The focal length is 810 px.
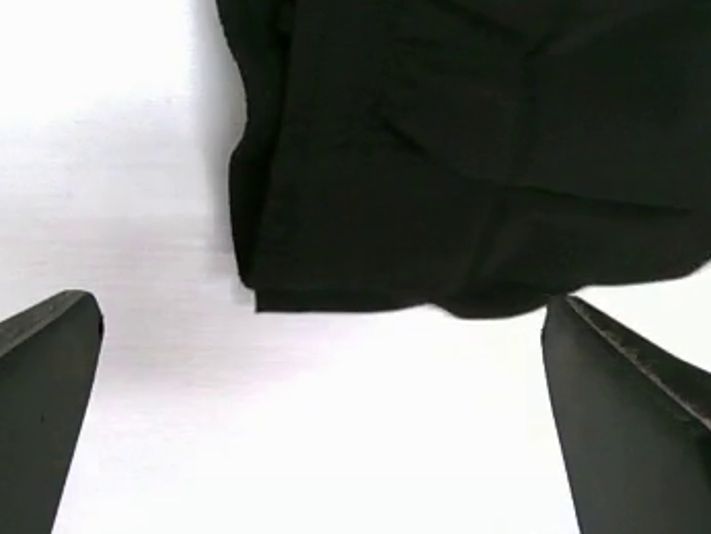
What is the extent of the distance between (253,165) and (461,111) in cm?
8.5

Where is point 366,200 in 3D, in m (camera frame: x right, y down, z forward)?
(0.005, -0.028, 0.331)

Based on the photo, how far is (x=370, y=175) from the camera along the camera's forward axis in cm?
32.5

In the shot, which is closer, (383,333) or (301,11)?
(301,11)

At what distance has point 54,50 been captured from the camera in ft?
1.02

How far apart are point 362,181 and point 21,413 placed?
22.2 cm

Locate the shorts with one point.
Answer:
(527,11)

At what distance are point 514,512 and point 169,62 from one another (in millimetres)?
320

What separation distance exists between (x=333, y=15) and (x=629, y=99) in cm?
13.5

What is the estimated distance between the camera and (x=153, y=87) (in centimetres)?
32.7

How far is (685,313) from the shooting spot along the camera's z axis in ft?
1.47

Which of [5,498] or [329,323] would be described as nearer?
[5,498]

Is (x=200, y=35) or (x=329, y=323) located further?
(x=329, y=323)

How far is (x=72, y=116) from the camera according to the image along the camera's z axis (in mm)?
324

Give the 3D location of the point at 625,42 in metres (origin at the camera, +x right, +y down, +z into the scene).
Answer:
(0.110, -0.092, 0.325)

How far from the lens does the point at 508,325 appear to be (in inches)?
16.56

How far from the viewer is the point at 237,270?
1.166 ft

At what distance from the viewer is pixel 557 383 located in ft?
0.47
